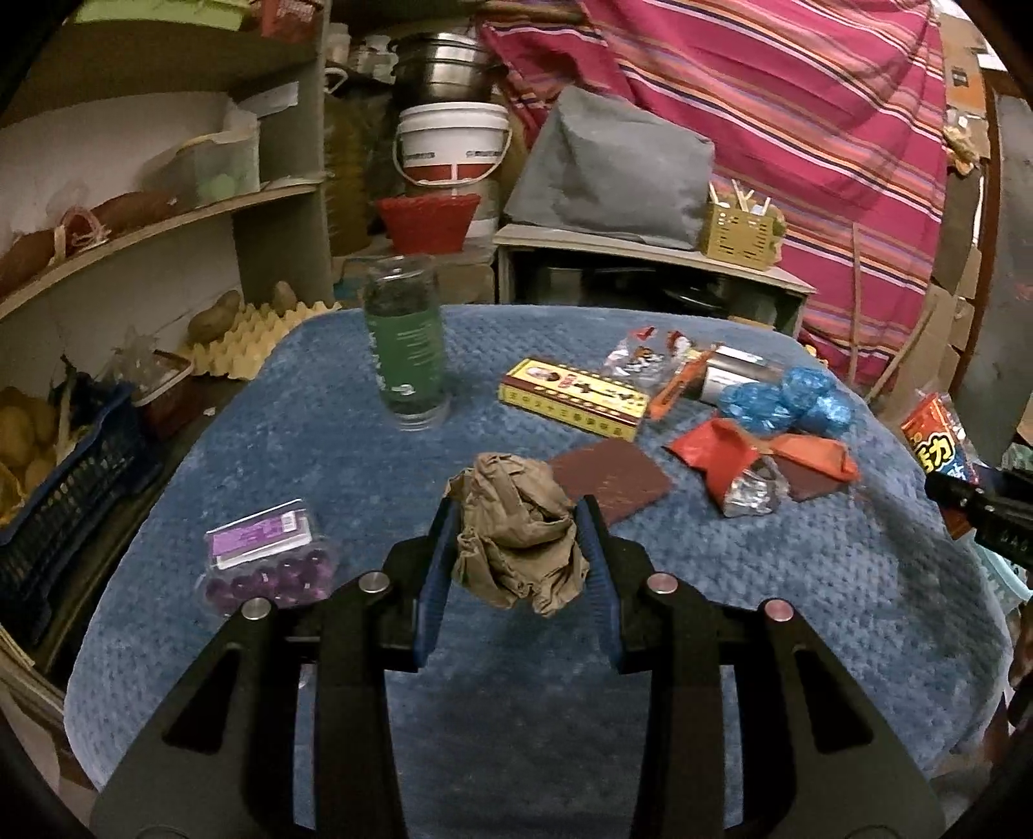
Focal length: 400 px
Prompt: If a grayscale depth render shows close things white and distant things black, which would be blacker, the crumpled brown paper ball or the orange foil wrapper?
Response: the orange foil wrapper

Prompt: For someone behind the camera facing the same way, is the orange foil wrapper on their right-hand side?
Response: yes

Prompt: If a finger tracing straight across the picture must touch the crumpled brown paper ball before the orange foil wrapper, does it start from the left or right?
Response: left

